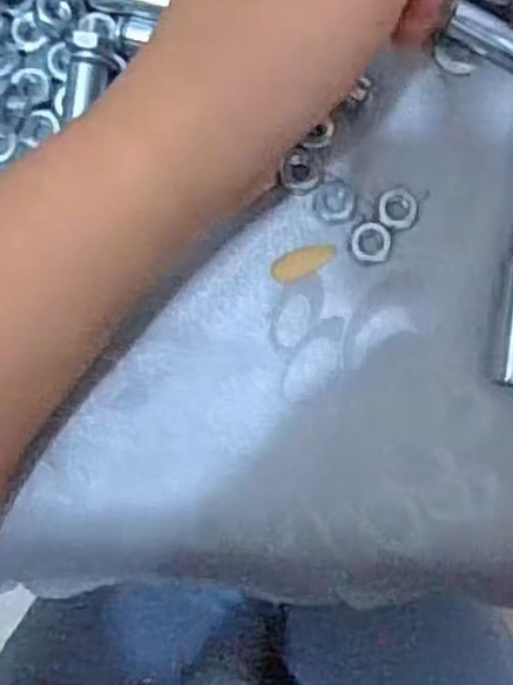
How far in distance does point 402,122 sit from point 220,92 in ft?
0.349

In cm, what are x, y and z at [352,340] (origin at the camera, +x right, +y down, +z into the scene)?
(3.0, -0.1, 26.3)

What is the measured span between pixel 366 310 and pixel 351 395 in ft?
0.088

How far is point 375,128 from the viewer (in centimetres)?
26.8

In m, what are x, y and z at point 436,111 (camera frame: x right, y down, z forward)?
(0.058, -0.075, 0.268)

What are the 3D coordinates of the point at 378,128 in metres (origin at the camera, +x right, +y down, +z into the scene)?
(0.039, -0.069, 0.268)

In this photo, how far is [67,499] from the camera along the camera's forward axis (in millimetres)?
264

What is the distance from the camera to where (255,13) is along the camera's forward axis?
0.560 feet

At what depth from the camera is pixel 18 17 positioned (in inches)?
10.50

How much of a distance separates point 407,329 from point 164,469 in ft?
0.287

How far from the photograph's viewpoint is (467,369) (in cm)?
26.3

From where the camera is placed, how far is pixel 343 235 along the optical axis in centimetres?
26.5

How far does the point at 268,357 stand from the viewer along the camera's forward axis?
0.262m

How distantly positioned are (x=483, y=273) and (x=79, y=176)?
0.138 metres

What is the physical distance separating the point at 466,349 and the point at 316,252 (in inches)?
2.21

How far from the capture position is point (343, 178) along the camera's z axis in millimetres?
267

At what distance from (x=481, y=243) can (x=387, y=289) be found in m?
0.033

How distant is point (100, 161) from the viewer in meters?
0.182
